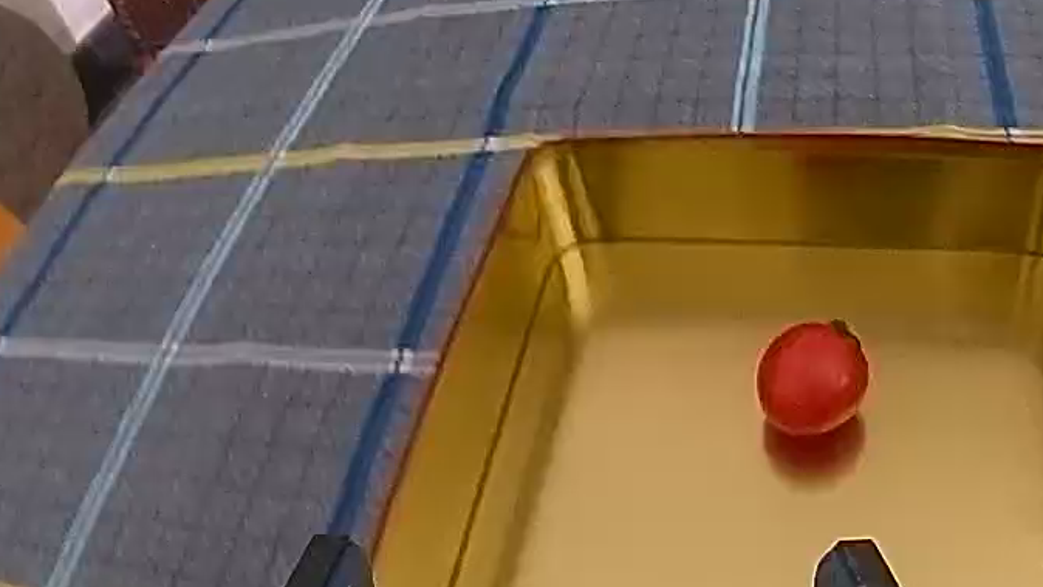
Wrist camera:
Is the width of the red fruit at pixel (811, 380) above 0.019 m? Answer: yep
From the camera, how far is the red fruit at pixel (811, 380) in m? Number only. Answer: 0.248
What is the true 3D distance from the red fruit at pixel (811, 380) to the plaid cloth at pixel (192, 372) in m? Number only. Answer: 0.224
